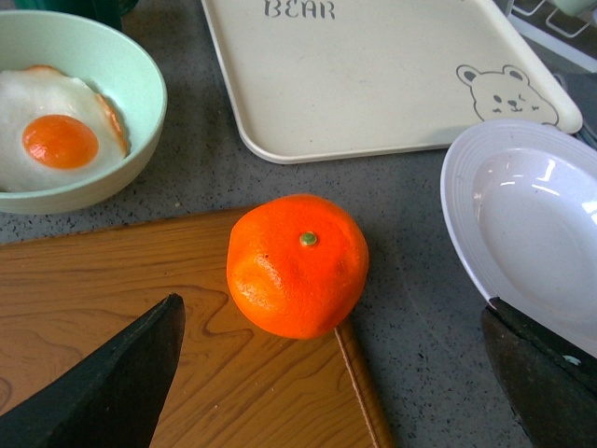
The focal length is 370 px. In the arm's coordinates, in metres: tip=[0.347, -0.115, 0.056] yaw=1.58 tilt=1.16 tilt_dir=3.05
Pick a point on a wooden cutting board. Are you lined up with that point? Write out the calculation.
Wooden cutting board: pixel (252, 387)
Going straight down, the gripper lands at: (258, 395)
Gap right in the picture ≈ -0.003 m
Gap up in the picture ≈ 0.003 m
Picture right, in the arm's axes = (cos(yaw), sin(yaw)) = (cos(1.58), sin(1.58)) = (-0.009, 1.000)
Picture up, in the arm's axes = (-sin(yaw), cos(yaw)) = (-1.000, -0.009)
Move = gap right · picture right + gap up · picture up = -0.003 · (-0.009, 1.000) + 0.003 · (-1.000, -0.009) = (-0.003, -0.003) m
New position = tip + move = (0.347, -0.115) + (-0.003, -0.003) = (0.344, -0.118) m
Distance to move = √((-0.003)² + (-0.003)²) = 0.004 m
Lined up (within 0.02 m)? 0.004 < 0.02, so yes
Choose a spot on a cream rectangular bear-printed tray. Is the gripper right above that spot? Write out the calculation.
Cream rectangular bear-printed tray: pixel (337, 78)
Going straight down, the gripper lands at: (258, 395)
Gap right in the picture ≈ 0.049 m
Gap up in the picture ≈ 0.266 m
Picture right, in the arm's axes = (cos(yaw), sin(yaw)) = (cos(1.58), sin(1.58)) = (-0.009, 1.000)
Picture up, in the arm's axes = (-sin(yaw), cos(yaw)) = (-1.000, -0.009)
Move = gap right · picture right + gap up · picture up = 0.049 · (-0.009, 1.000) + 0.266 · (-1.000, -0.009) = (-0.266, 0.047) m
New position = tip + move = (0.347, -0.115) + (-0.266, 0.047) = (0.081, -0.068) m
Distance to move = √((-0.266)² + 0.047²) = 0.270 m
Lined up (within 0.02 m)? 0.270 ≥ 0.02, so no
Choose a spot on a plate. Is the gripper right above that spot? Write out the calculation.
Plate: pixel (519, 179)
Going straight down, the gripper lands at: (258, 395)
Gap right in the picture ≈ 0.206 m
Gap up in the picture ≈ 0.177 m
Picture right, in the arm's axes = (cos(yaw), sin(yaw)) = (cos(1.58), sin(1.58)) = (-0.009, 1.000)
Picture up, in the arm's axes = (-sin(yaw), cos(yaw)) = (-1.000, -0.009)
Move = gap right · picture right + gap up · picture up = 0.206 · (-0.009, 1.000) + 0.177 · (-1.000, -0.009) = (-0.179, 0.204) m
New position = tip + move = (0.347, -0.115) + (-0.179, 0.204) = (0.168, 0.089) m
Distance to move = √((-0.179)² + 0.204²) = 0.271 m
Lined up (within 0.02 m)? 0.271 ≥ 0.02, so no
